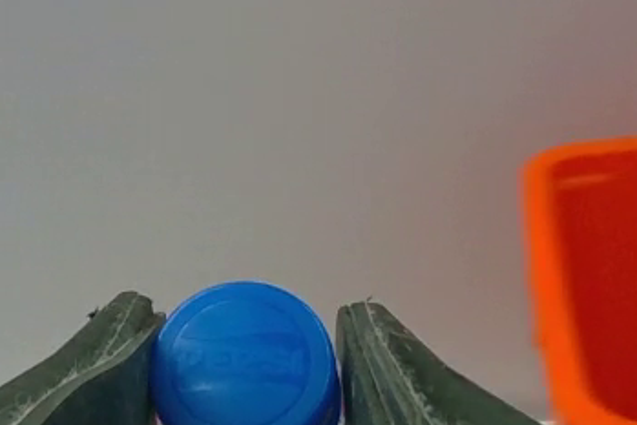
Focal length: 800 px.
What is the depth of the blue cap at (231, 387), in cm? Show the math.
Actual span ≈ 2.7 cm
Edges: (154, 398), (337, 372)
Apparent span = sqrt((337 - 154)^2 + (398 - 372)^2) = 185 px
Depth = focal length * actual span / apparent span = 800 * 2.7 / 185 = 11.7 cm
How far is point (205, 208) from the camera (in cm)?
74.3
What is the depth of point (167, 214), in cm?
74.6
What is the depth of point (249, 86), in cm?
68.1
